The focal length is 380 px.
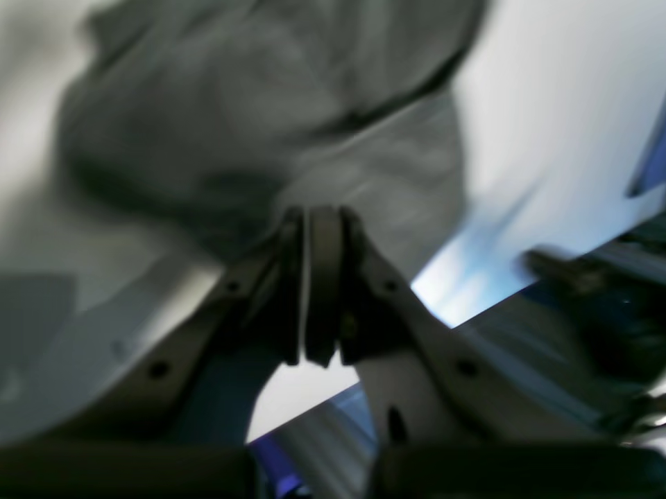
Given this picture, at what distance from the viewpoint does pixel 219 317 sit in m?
0.078

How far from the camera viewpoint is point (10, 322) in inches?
6.59

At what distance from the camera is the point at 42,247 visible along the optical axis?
16.4cm

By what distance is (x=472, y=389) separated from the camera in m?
0.061

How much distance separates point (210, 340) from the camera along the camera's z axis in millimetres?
72

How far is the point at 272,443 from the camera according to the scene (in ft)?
1.533

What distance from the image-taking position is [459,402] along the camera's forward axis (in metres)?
0.059
